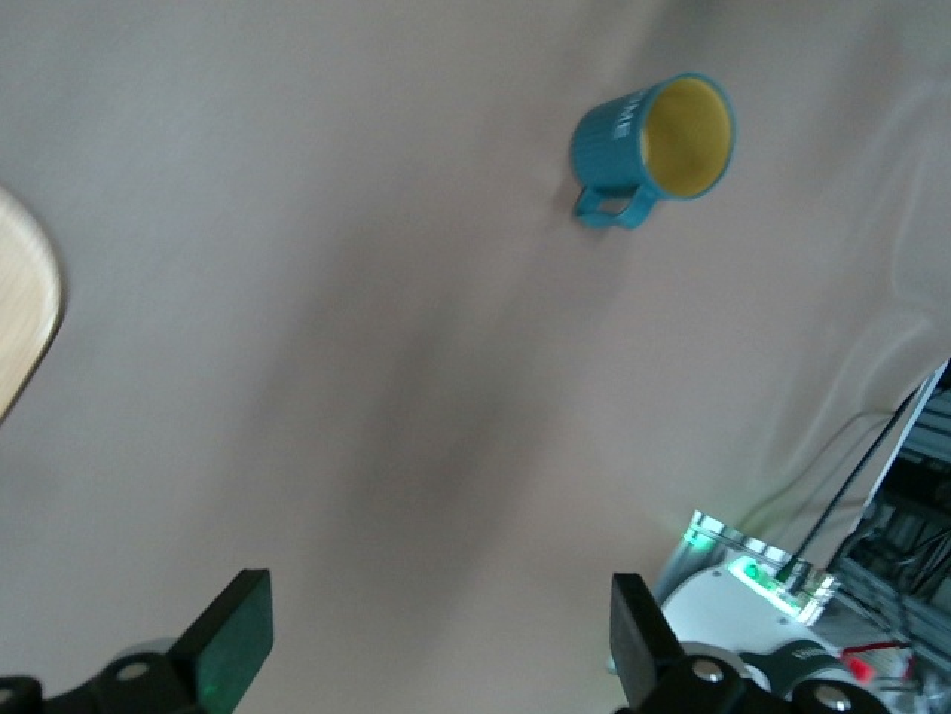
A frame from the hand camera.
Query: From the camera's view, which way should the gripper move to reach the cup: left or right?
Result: Right.
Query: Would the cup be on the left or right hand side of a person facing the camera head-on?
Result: Left.
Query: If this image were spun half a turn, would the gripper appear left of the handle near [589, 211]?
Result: No.
